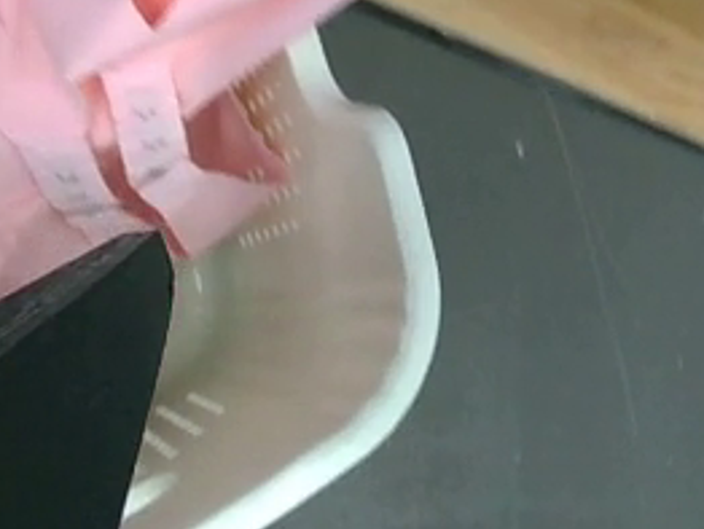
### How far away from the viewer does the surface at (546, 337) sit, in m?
about 0.503 m

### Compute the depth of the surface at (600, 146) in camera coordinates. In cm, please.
about 51.9 cm

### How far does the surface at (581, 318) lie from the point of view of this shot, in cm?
about 51.0 cm

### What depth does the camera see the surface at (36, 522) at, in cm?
about 11.3 cm

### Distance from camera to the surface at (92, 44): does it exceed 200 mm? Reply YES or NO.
YES

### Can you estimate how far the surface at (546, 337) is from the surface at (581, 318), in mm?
about 21 mm

